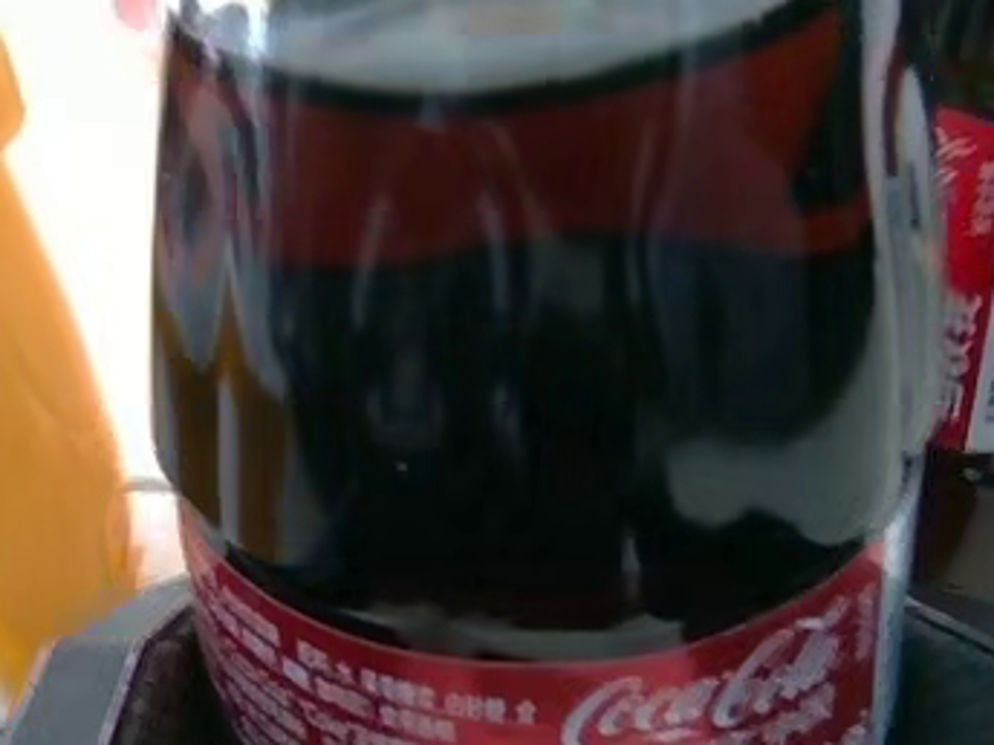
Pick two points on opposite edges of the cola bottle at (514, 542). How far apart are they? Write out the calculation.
Real size ~ 4.5 cm
Edges: (186, 542), (908, 542)
Size in pixels = 908 - 186 = 722 px
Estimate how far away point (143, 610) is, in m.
0.082
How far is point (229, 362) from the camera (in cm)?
6.4
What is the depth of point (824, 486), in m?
0.062
